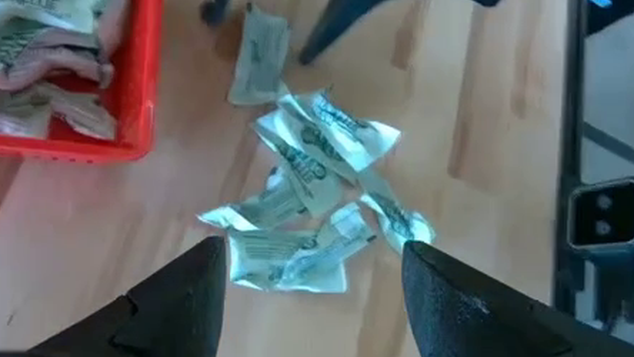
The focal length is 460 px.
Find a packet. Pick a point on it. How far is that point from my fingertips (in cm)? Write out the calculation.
Where the fingertips would meet: pixel (322, 264), depth ≈ 11.0 cm
Packet: pixel (363, 139), depth ≈ 24.5 cm
Forward = object depth − fingertip depth = 24.5 − 11.0 = 13.5 cm
Right of the fingertips ≈ 3.4 cm
Down from the fingertips ≈ -4.3 cm
Straight-line distance = √(forward² + right² + down²) = √(13.5² + 3.4² + (-4.3)²) = 14.6 cm
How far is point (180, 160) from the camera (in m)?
0.230
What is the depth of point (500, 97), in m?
0.329
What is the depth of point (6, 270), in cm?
19.0
